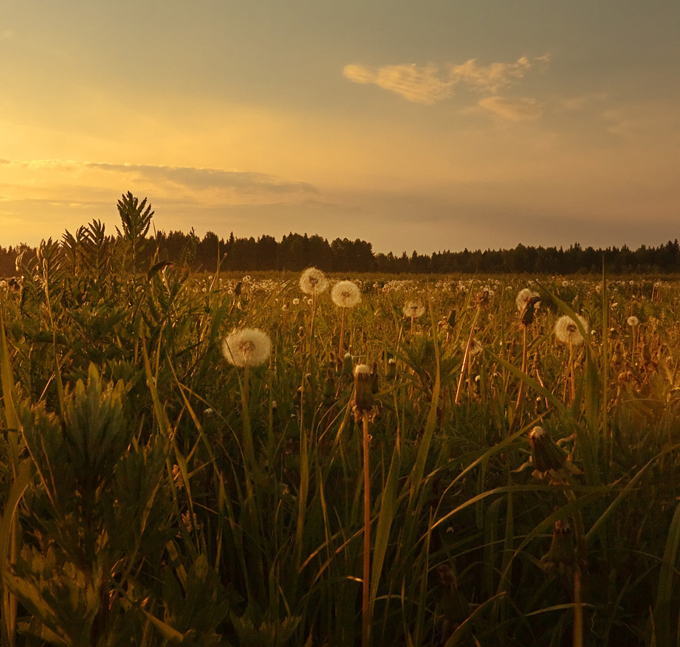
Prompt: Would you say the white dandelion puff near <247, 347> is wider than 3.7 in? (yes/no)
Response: no

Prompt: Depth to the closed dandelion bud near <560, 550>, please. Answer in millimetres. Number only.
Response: 470

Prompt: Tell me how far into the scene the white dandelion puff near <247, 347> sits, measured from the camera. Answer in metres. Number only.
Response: 0.705

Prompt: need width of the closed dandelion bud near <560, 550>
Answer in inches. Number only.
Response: 0.6

